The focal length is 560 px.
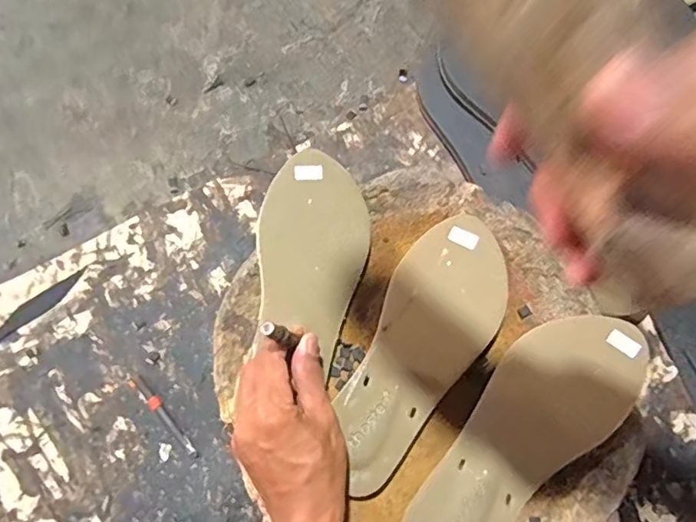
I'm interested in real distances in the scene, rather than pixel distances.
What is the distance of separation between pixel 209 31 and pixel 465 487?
0.569m

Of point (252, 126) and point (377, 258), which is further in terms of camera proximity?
point (252, 126)

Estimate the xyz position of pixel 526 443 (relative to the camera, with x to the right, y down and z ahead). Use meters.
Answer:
(0.143, 0.146, 0.450)

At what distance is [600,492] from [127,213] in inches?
20.55

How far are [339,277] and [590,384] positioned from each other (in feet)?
0.739

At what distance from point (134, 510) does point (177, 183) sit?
33.0 cm

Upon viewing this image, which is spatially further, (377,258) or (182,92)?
(182,92)

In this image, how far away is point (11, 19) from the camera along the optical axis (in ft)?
2.205

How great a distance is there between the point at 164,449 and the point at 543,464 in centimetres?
34.0

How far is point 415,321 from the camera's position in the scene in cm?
47.5

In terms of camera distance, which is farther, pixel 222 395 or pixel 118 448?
pixel 118 448

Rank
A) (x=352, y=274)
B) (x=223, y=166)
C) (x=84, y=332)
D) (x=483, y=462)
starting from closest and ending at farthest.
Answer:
(x=483, y=462), (x=352, y=274), (x=84, y=332), (x=223, y=166)

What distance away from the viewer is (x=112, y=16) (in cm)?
67.4

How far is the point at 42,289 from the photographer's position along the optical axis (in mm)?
578

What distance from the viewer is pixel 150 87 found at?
646mm

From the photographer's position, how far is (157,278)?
0.579m

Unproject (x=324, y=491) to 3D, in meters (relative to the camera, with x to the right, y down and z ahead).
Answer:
(-0.016, 0.155, 0.377)

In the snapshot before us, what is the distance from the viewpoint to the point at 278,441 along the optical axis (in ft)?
1.247

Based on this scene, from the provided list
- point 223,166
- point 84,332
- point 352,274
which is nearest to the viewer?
point 352,274

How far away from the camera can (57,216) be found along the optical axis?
602 millimetres

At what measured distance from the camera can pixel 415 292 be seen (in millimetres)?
482

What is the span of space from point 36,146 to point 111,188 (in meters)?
0.103

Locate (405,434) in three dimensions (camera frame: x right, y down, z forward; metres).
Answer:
(0.046, 0.138, 0.447)
